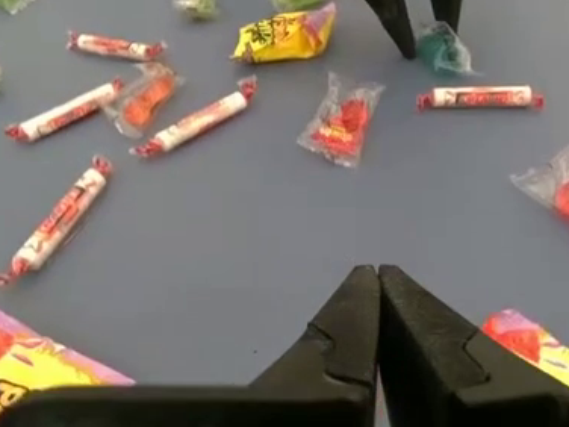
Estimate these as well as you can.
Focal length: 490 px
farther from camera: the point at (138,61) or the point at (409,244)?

The point at (138,61)

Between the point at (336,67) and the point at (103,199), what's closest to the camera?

The point at (103,199)

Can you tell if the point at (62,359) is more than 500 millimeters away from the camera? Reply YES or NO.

NO

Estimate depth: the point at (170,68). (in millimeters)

Approx. 368 millimeters

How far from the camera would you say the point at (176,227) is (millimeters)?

Approx. 263 millimeters

